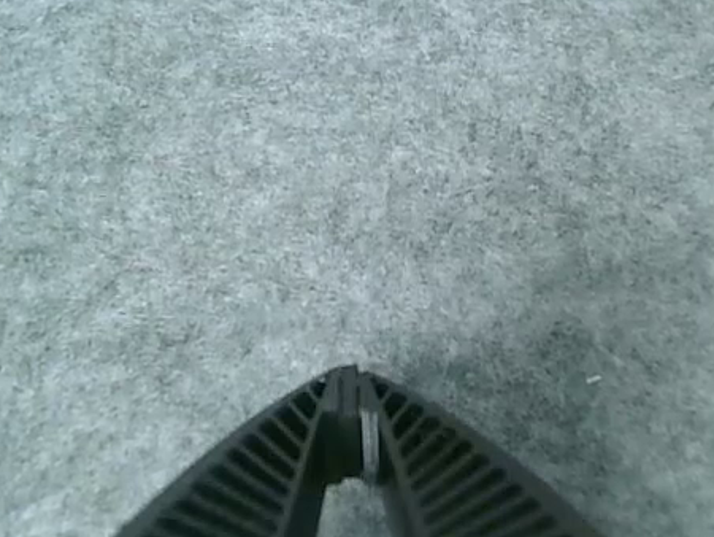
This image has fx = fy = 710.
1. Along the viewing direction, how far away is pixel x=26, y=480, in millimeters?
Its depth is about 161 mm.
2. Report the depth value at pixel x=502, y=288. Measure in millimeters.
The depth is 179 mm.
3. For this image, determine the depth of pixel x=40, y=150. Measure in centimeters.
19.6 cm, roughly.
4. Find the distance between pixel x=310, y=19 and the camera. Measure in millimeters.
Close to 215 mm.
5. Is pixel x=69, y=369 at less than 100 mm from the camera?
No.
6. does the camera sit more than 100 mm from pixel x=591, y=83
Yes.
